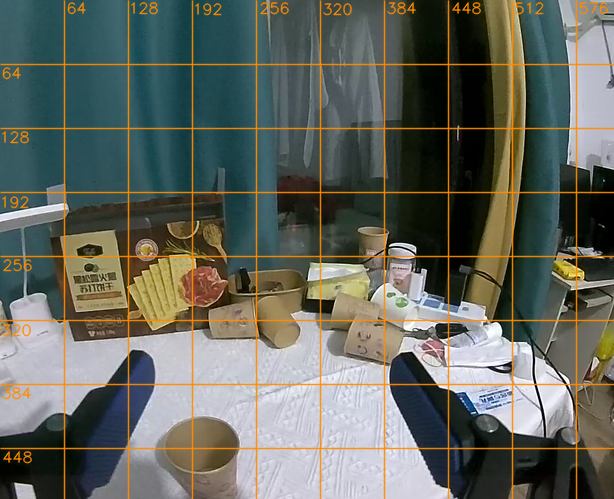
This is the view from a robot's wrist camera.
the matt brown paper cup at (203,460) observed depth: 29 cm
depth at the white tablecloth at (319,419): 40 cm
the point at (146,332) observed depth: 58 cm
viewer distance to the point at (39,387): 38 cm
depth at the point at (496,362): 48 cm
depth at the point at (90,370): 45 cm
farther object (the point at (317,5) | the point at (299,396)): the point at (317,5)
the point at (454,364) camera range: 50 cm
